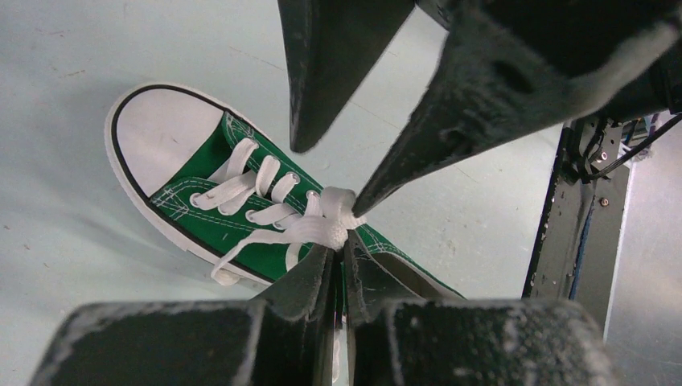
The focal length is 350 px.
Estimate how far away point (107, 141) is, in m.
0.205
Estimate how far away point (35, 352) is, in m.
0.200
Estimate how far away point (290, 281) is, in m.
0.088
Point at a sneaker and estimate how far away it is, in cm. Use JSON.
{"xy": [216, 186], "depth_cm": 20.3}
